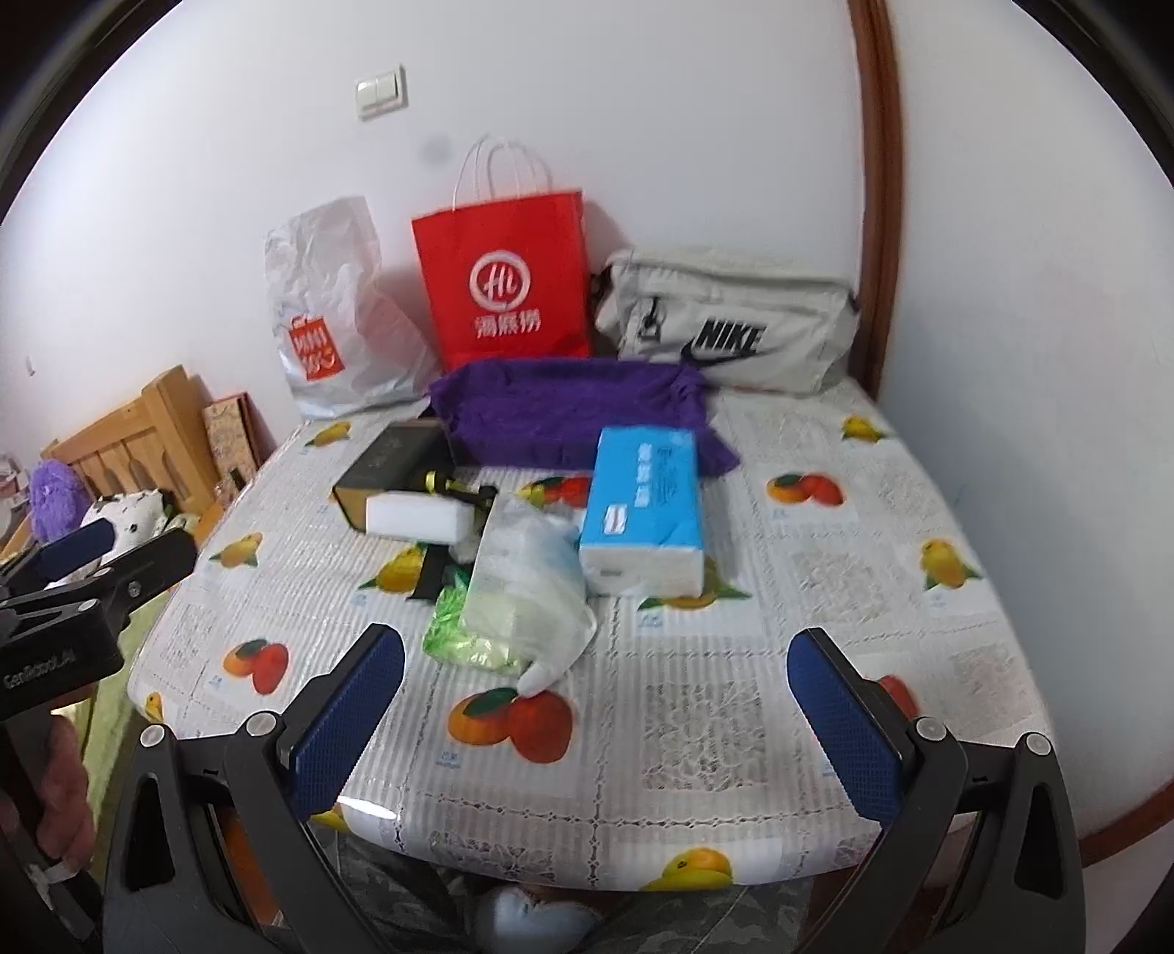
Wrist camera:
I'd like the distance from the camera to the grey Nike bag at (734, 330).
0.546 m
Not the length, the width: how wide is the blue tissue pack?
0.088 m
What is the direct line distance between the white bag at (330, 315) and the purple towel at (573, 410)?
0.367 m
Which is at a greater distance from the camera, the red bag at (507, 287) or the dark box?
the red bag
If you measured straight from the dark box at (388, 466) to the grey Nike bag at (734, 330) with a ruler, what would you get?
0.449 m
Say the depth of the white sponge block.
0.334 m
